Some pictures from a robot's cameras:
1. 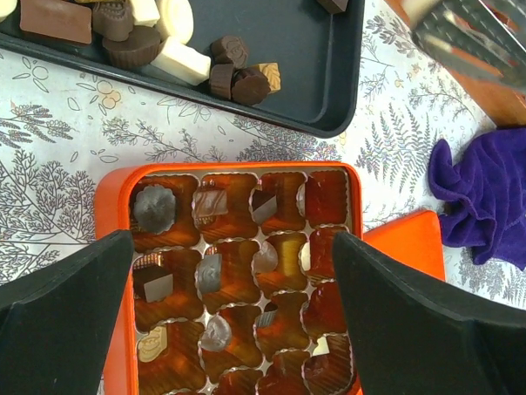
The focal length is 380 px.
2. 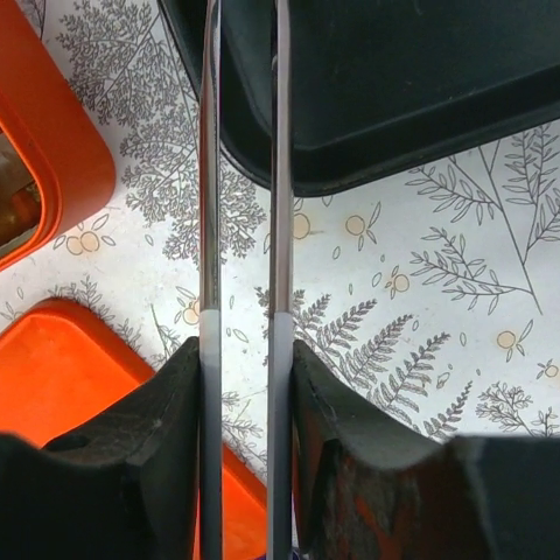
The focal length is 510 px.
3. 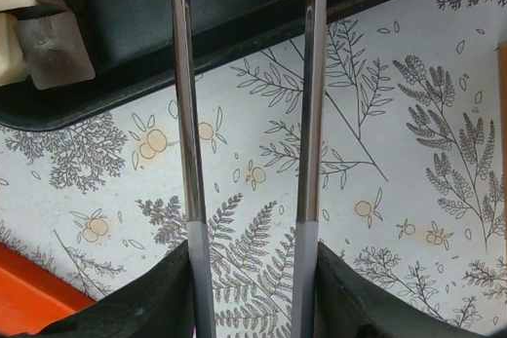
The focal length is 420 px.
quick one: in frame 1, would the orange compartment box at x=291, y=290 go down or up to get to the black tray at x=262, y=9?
up

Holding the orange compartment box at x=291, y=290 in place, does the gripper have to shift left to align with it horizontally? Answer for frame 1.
no

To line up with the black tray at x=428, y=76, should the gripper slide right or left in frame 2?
right

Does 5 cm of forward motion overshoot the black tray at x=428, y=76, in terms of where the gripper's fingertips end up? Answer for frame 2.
no

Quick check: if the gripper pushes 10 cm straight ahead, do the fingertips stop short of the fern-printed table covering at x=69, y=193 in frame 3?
no

